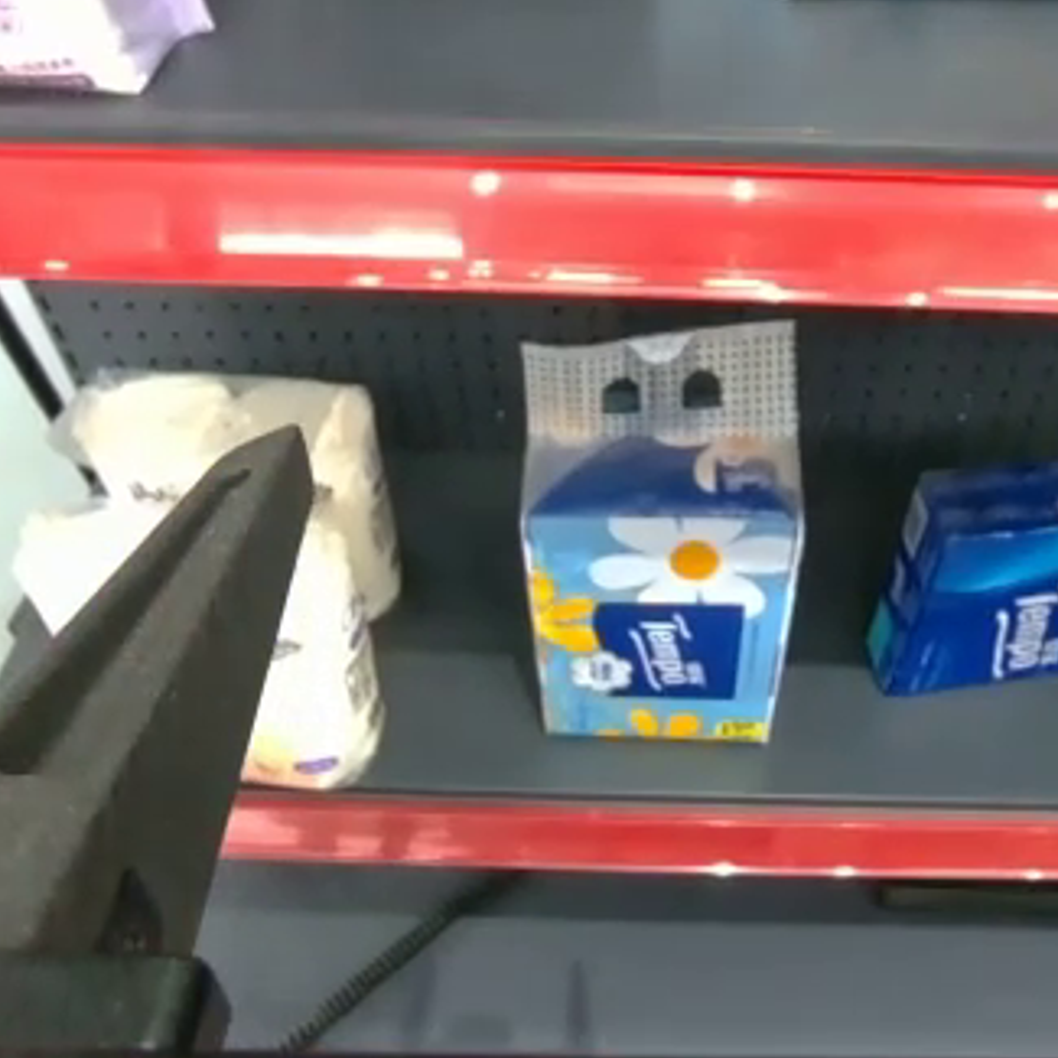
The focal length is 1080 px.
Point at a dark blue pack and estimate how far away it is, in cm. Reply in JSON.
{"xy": [1007, 581], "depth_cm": 58.3}
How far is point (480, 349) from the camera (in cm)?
73.7
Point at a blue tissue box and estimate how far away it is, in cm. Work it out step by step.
Location: (662, 581)
Edge pixels: (522, 532), (802, 532)
Span in the image = 802 − 522 = 280 px
Actual span ≈ 13.1 cm
Depth = focal length × actual span / span in the image = 1080 × 13.1 / 280 = 50.5 cm
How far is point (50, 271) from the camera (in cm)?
32.8
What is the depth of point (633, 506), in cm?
50.4
